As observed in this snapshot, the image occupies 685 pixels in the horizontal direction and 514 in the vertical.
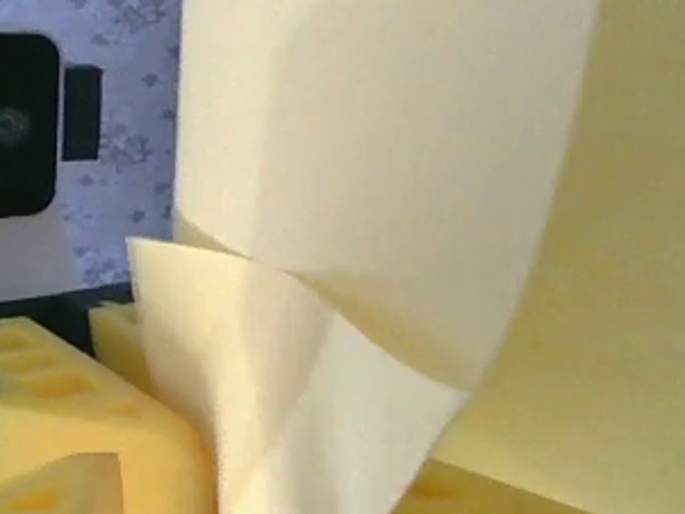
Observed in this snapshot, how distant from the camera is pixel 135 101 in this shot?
0.687m

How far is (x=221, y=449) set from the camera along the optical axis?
0.117 meters

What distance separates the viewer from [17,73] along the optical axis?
182 millimetres

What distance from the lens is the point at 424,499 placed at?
8.1cm

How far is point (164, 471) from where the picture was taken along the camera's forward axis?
0.396ft

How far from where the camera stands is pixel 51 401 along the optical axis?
0.127 meters
